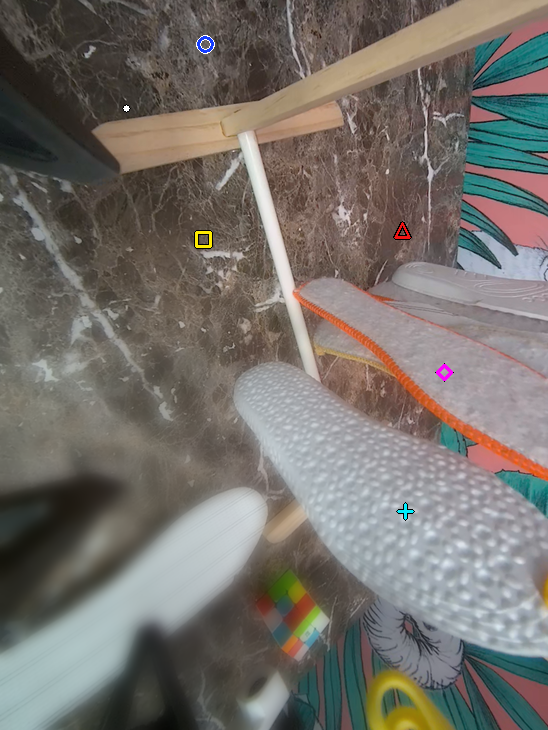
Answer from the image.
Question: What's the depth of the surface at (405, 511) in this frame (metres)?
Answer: 0.166

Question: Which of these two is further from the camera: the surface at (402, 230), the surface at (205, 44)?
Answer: surface at (402, 230)

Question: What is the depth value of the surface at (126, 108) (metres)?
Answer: 0.206

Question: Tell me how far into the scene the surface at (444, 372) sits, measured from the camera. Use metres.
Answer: 0.204

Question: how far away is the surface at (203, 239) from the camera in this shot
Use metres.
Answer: 0.266

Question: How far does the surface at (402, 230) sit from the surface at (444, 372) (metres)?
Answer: 0.271

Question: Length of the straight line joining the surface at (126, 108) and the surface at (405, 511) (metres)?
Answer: 0.293

